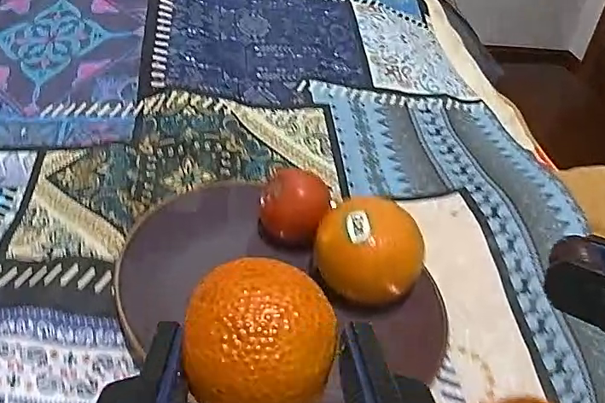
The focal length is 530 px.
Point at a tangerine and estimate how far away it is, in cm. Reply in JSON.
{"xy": [258, 343], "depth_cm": 9.8}
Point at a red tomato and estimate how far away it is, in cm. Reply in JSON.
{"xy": [297, 201], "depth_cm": 32.6}
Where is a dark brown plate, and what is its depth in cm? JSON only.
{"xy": [206, 227], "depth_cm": 33.5}
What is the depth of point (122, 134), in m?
0.401
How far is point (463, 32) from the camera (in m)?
1.511
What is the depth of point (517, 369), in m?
0.283
